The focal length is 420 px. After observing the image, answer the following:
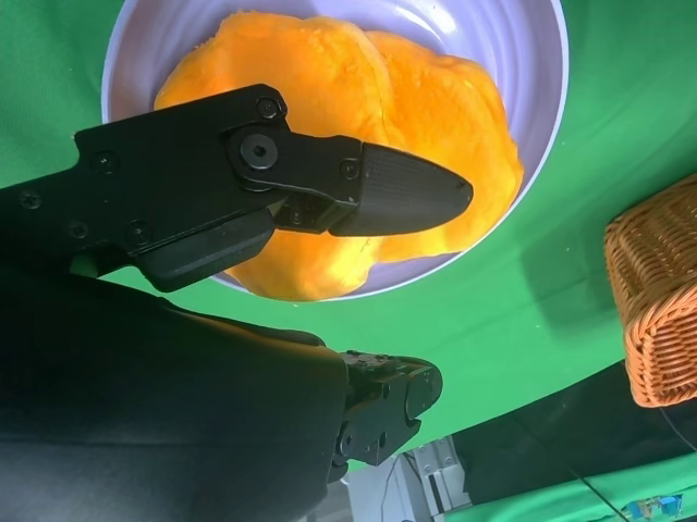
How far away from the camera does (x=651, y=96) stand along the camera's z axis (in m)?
0.221

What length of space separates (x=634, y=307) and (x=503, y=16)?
174 mm

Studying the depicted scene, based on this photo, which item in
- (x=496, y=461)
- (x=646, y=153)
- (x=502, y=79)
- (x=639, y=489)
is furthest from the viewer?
(x=496, y=461)

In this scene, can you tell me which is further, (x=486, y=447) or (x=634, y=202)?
(x=486, y=447)

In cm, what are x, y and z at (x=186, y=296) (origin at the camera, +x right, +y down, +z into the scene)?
(-10.4, 2.3, 26.3)

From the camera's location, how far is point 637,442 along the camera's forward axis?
68.1 centimetres

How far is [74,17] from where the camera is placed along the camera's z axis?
151 millimetres

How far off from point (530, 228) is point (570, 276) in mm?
78

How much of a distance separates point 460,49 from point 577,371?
403 millimetres

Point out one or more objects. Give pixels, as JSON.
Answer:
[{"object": "bread", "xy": [425, 121]}]

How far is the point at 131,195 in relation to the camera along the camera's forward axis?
0.068 metres

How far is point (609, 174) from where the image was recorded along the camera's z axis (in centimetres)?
25.6

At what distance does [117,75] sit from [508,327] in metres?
0.330

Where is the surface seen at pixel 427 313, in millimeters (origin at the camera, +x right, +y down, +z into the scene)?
(57, 41, 323)

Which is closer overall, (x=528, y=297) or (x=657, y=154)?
(x=657, y=154)

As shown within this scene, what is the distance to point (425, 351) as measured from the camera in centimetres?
36.3

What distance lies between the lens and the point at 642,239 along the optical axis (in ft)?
0.855

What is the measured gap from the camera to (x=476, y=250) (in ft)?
0.928
